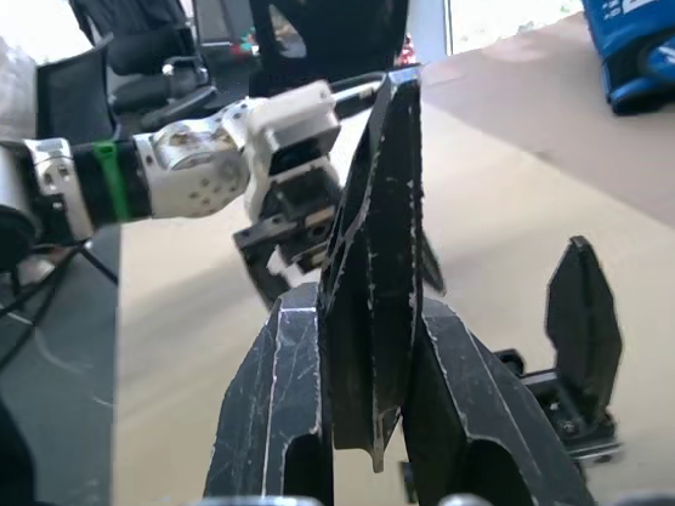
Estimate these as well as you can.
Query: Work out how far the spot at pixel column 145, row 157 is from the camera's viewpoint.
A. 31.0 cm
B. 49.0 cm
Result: A
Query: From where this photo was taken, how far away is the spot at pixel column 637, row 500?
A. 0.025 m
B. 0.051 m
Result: B
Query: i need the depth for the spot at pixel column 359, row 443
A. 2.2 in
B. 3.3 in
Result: B
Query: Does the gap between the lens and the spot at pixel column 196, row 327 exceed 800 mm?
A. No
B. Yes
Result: A
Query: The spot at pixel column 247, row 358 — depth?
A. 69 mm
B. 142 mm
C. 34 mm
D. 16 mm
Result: A
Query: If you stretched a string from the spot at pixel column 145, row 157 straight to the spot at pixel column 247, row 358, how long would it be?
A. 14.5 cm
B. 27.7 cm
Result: B
